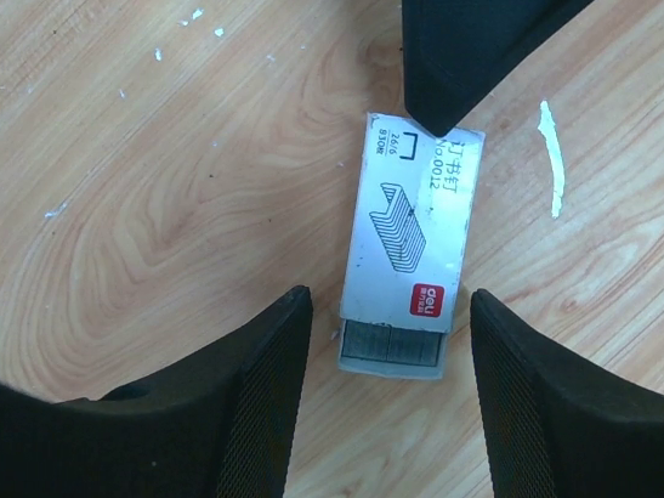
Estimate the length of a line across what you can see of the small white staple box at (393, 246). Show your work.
Real size ≈ 3.0 cm
Edge pixels: (351, 240), (463, 257)
Size in the image = √((463 − 351)² + (257 − 240)²) = 113 px
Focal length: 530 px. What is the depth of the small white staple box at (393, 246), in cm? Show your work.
Distance = focal length × real size ÷ size in the image = 530 × 3.0 ÷ 113 = 14.1 cm
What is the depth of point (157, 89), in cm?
14.6
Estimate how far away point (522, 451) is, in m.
0.087
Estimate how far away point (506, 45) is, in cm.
11.4
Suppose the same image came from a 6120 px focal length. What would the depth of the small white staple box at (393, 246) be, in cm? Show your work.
Distance = focal length × real size ÷ size in the image = 6120 × 3.0 ÷ 113 = 162.5 cm
